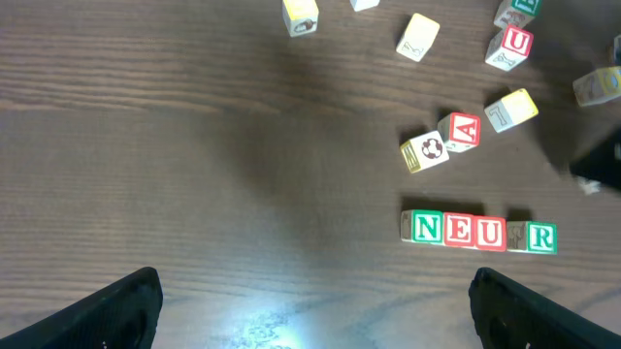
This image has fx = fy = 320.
Prompt: How wide should I open the fingers to get around the red-faced cube at pixel column 460, row 125? (Unit: m) Format: JSON
Response: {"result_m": 0.037}

